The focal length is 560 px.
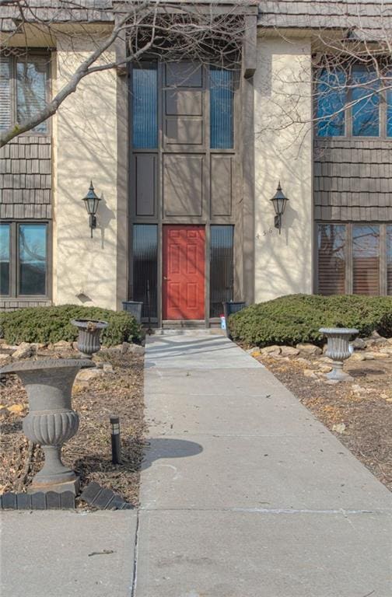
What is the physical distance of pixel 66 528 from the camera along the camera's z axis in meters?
3.58

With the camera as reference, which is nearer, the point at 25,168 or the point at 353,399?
the point at 353,399

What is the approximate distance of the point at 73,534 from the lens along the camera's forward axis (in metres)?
3.48

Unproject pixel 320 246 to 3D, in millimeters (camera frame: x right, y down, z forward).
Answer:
(3091, -1281, 13984)

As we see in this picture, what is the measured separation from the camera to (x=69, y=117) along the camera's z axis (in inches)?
520

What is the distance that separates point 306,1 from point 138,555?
12.9 m

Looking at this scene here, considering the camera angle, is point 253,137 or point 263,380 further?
point 253,137

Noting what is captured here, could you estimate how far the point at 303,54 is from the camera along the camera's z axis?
1339 centimetres

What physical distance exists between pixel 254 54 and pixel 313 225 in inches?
165

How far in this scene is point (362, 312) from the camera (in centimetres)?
1151

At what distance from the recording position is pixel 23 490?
4062 millimetres

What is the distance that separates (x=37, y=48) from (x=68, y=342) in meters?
7.41

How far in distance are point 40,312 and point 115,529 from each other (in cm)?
837

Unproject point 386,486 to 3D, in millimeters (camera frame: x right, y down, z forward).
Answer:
(1507, 1482, 4457)

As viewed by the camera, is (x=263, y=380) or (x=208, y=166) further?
(x=208, y=166)

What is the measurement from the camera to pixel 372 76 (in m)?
13.7

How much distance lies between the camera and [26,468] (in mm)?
4309

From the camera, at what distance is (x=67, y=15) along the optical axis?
1240cm

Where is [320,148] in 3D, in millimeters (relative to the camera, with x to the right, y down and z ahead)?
(3046, -3653, 13781)

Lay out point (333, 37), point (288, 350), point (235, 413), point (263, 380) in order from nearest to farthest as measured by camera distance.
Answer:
1. point (235, 413)
2. point (263, 380)
3. point (288, 350)
4. point (333, 37)

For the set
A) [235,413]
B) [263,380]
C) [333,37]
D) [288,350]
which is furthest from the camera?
[333,37]

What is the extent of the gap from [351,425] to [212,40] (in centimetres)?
1051

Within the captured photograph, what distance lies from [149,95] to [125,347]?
6708 mm
